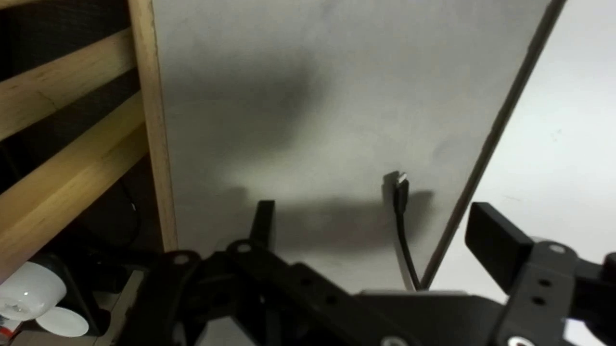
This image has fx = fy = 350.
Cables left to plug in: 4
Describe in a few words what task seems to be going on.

Possibly picking up or handling a cable.

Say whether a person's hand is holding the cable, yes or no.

No, no hand is holding the cable.

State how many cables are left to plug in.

There are 4 cables left to plug in.

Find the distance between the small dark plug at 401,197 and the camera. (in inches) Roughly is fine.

7

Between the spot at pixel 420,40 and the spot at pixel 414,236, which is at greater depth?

spot at pixel 414,236

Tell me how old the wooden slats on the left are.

Can't tell from the photo.

